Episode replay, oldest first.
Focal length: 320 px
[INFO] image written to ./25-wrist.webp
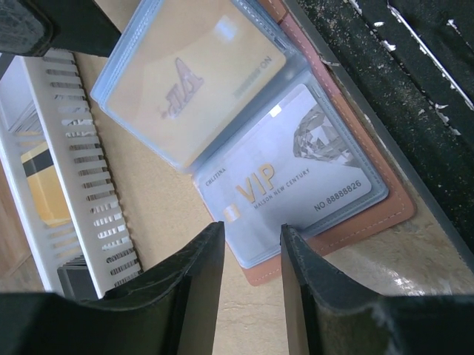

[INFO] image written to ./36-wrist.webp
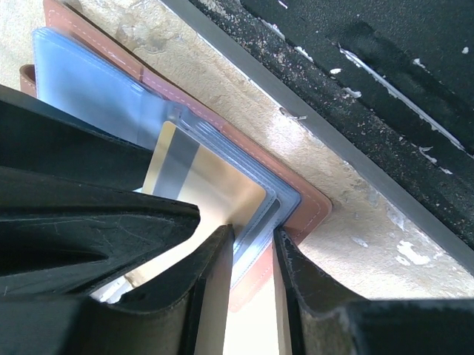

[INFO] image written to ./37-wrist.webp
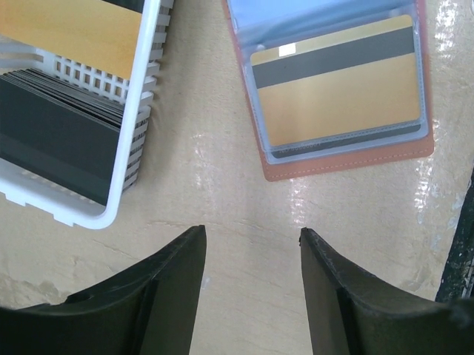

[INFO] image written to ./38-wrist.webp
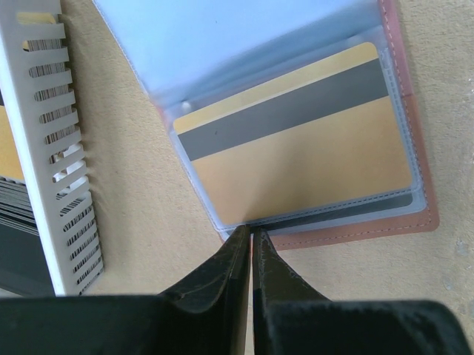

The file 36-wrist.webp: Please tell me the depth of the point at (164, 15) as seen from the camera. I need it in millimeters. 131
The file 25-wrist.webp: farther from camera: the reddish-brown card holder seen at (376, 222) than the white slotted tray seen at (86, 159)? no
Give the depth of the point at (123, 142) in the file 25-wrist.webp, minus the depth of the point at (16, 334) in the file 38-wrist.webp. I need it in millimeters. 214
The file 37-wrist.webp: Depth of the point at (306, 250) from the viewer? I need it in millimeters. 118
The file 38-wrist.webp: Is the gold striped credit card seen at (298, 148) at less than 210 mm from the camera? yes
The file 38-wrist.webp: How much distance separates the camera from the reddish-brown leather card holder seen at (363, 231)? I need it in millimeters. 144
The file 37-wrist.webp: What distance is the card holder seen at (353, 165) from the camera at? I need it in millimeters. 192
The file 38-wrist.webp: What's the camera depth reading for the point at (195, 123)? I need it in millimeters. 135
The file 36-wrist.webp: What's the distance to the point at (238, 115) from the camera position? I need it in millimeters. 134
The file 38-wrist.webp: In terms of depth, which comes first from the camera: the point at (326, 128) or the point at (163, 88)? point at (326, 128)
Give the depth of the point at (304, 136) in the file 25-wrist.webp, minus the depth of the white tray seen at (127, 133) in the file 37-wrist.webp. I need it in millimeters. -48
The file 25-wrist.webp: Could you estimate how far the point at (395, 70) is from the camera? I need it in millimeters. 120
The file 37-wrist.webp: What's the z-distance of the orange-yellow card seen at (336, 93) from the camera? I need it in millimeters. 172
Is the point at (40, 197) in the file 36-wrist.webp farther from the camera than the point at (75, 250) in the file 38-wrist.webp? no
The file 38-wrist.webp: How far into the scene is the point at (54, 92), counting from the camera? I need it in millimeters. 147
